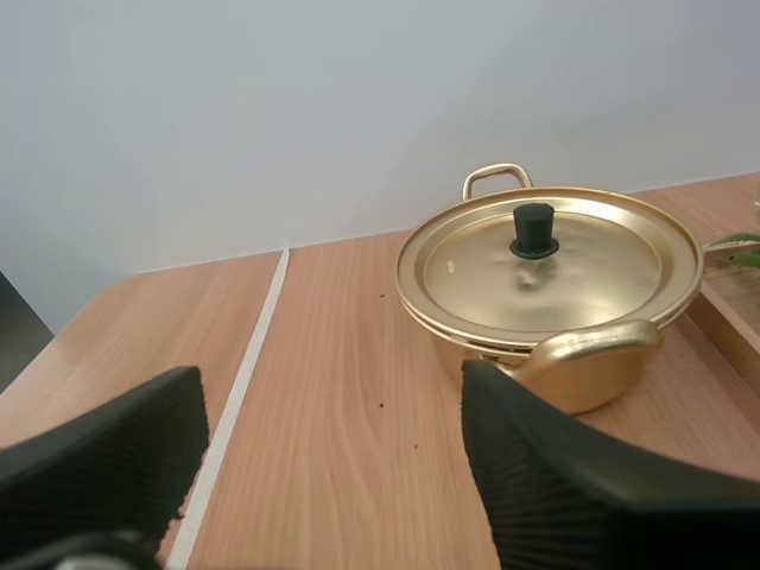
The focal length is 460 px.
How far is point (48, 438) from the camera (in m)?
0.077
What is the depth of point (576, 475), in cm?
6.2
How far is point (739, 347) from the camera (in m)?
0.260
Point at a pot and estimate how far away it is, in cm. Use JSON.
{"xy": [558, 284], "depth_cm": 24.5}
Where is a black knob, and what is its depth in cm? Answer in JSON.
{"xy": [534, 219], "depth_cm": 25.5}
